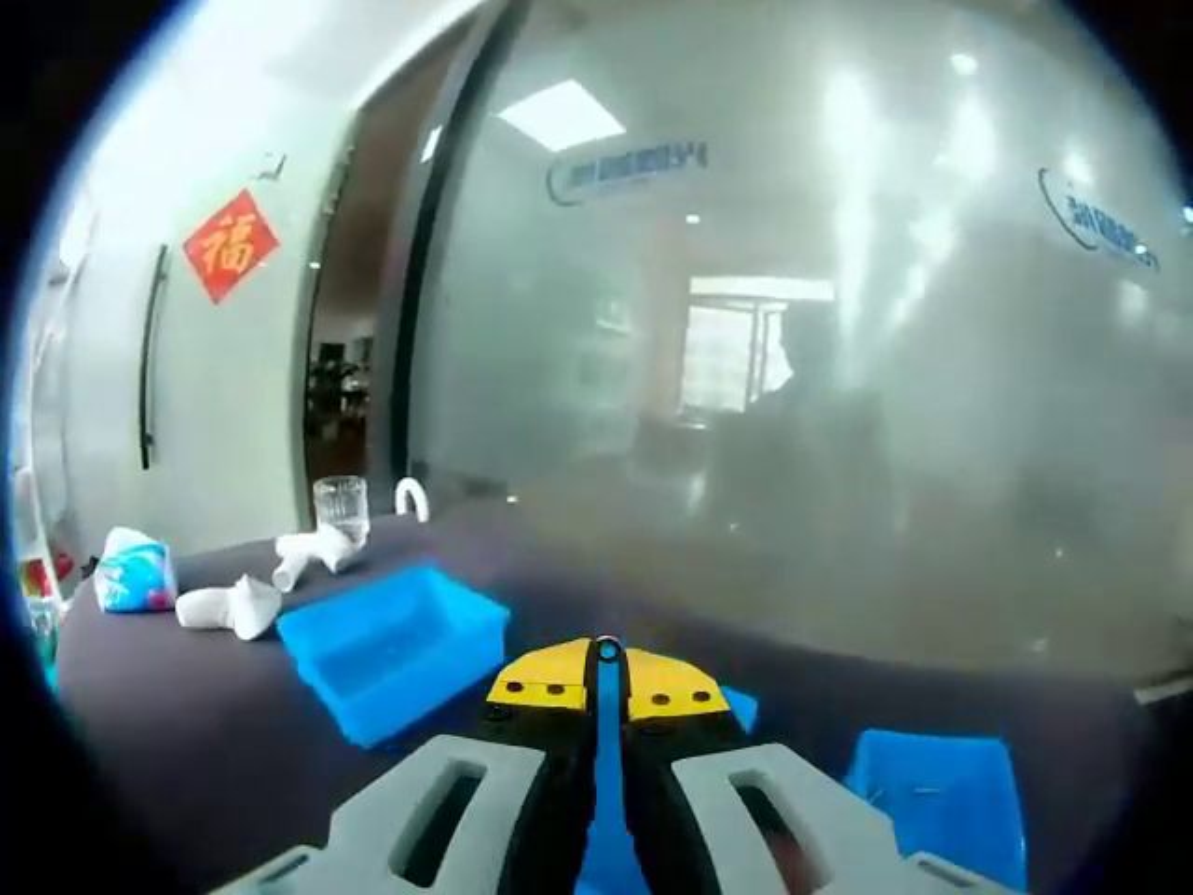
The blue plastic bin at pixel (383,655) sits 10.2 inches from the camera.
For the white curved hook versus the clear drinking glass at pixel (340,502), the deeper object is the white curved hook.
